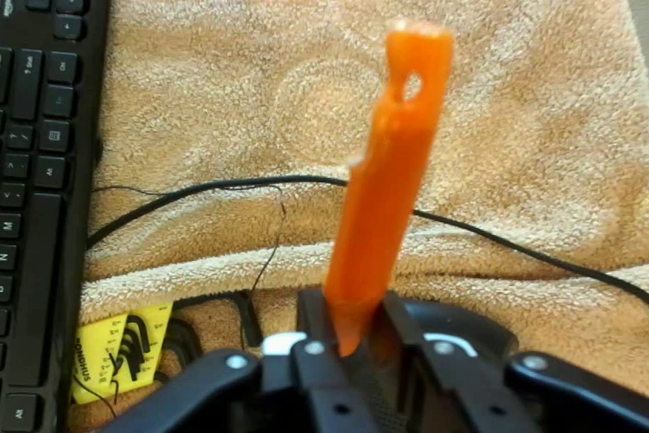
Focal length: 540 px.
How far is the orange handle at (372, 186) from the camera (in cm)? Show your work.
True span ≈ 1.6 cm
Endpoints: (349, 180), (415, 198)
Span in pixels = √((415 − 349)² + (198 − 180)²) = 68 px
Depth = focal length × true span / span in pixels = 540 × 1.6 / 68 = 12.7 cm
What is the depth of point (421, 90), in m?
0.11
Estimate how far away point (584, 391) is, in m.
0.11
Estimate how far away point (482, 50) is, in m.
0.38
